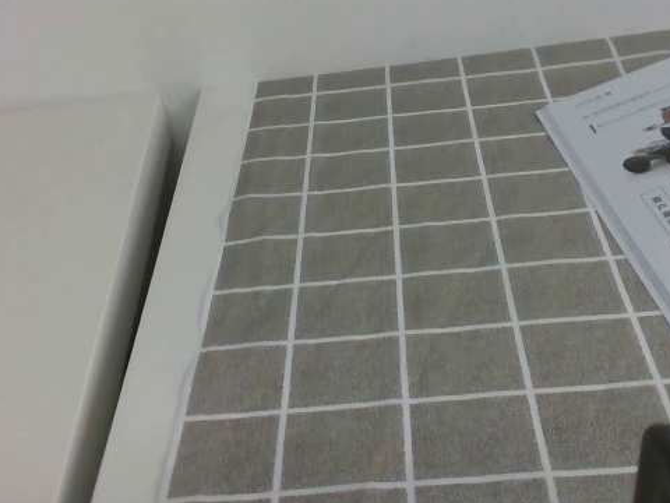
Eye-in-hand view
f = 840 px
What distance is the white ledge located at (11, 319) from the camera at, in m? 0.41 m
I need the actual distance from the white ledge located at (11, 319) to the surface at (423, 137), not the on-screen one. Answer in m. 0.24 m
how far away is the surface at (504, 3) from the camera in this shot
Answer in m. 0.55 m
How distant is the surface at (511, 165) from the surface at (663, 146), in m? 0.08 m
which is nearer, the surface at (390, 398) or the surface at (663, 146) the surface at (390, 398)
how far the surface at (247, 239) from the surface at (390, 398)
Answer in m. 0.14 m
